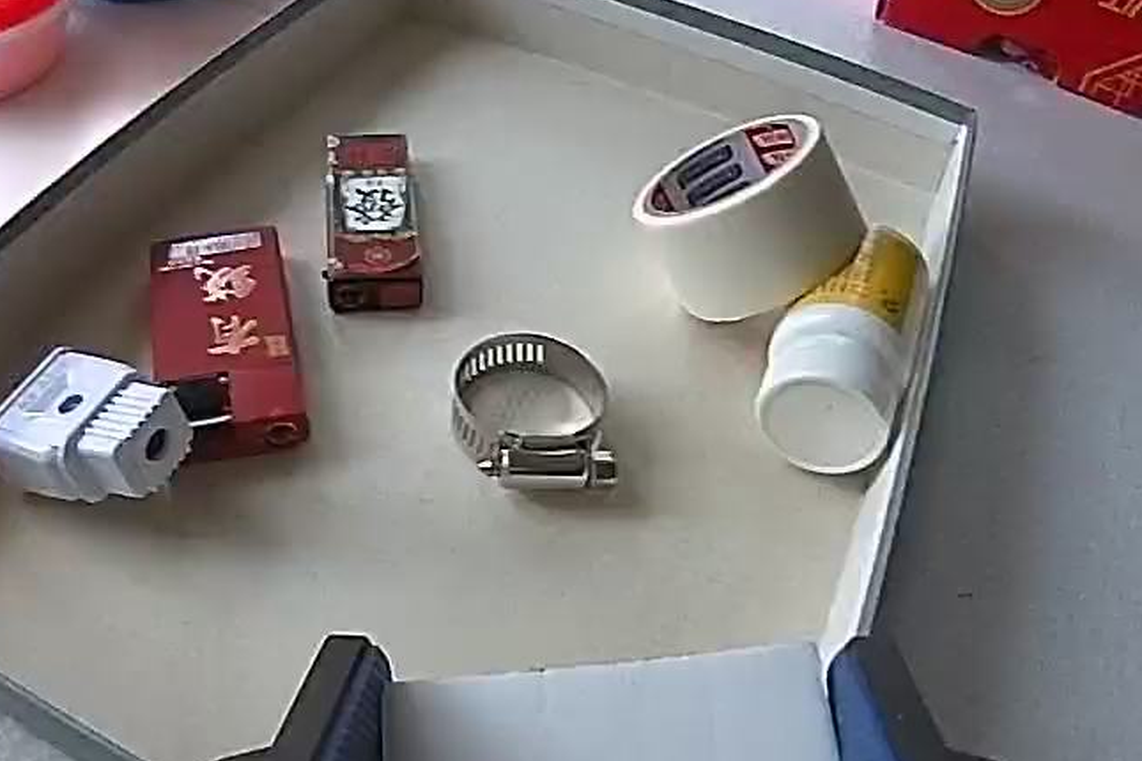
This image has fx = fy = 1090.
To shove the tape roll at pixel (744, 218) toward the middle of the image, which side of it do you press on, right or left?
Right.

Printing this photo line by line beginning at the top, would the white bottle at pixel (833, 377) start printing earlier than the tape roll at pixel (744, 218)?
No.

Which way must the camera pan, right or left, for the white bottle at pixel (833, 377) to leave the frame without ever passing the middle?
Left.

